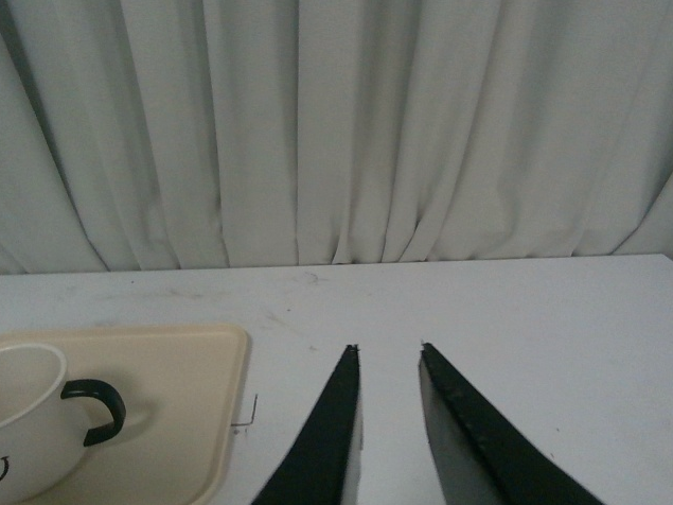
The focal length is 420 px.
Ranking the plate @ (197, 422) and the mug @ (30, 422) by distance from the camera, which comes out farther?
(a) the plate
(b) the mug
a
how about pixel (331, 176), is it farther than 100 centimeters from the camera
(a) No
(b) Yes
a
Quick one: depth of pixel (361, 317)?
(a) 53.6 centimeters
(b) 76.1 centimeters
a
